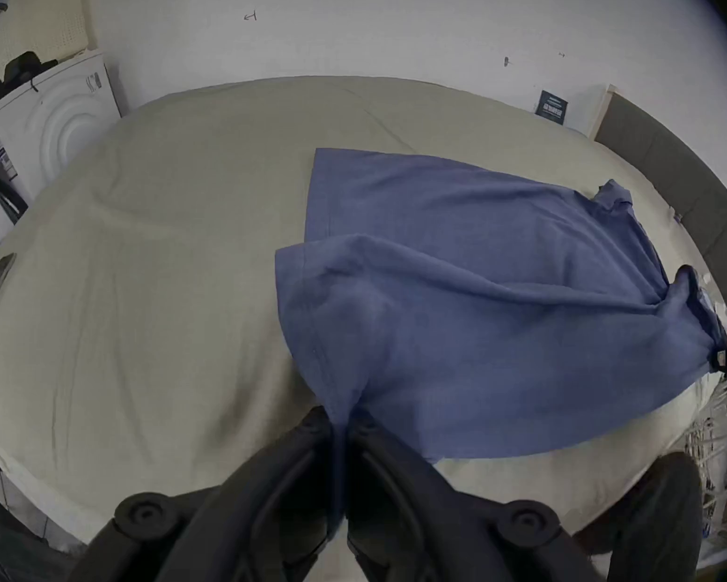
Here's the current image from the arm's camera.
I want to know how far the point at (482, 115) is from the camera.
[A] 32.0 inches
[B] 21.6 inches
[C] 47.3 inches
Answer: B
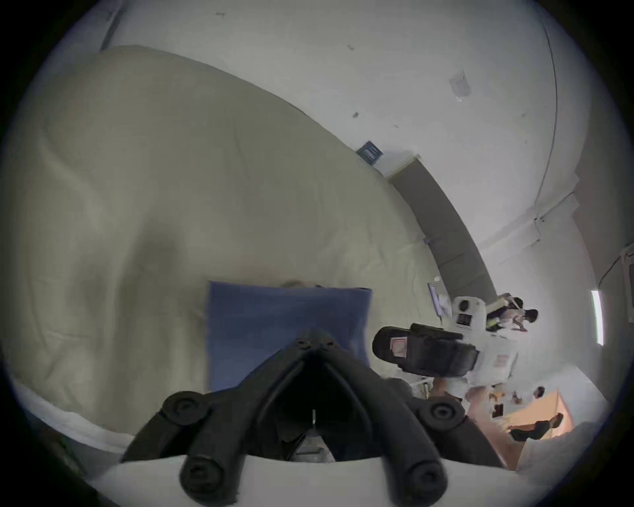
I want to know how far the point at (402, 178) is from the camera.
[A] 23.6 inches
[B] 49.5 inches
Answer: B
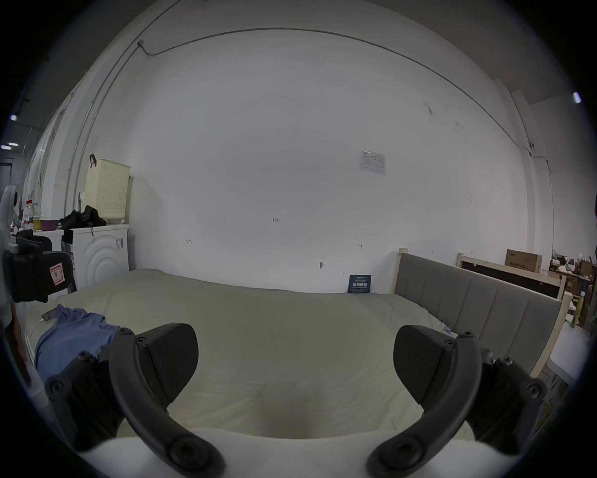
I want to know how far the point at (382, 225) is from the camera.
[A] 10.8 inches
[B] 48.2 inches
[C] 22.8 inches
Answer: B
